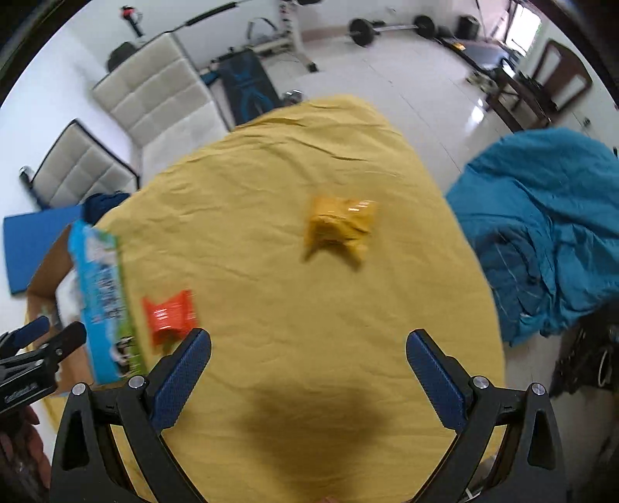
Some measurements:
Q1. What's the range from the camera to the surface at (211,411)?
[a] 50.4 cm
[b] 28.7 cm
A1. b

Q2. please estimate depth for the surface at (312,426)
[a] 26.9 cm
[b] 13.5 cm
A2. a

Q3. What depth does the camera see the surface at (262,401) at?
[a] 77.8 cm
[b] 46.9 cm
[c] 28.3 cm
A3. c

Q4. Let me know the depth of the surface at (425,406).
[a] 25.1 cm
[b] 56.9 cm
[c] 16.7 cm
[d] 37.8 cm
A4. a

Q5. What is the depth value of the surface at (218,370)?
[a] 14.2 cm
[b] 29.8 cm
[c] 62.5 cm
A5. b

Q6. Please identify which of the surface at (322,359) and the surface at (460,410) is nearest the camera.
[a] the surface at (460,410)
[b] the surface at (322,359)
A6. a

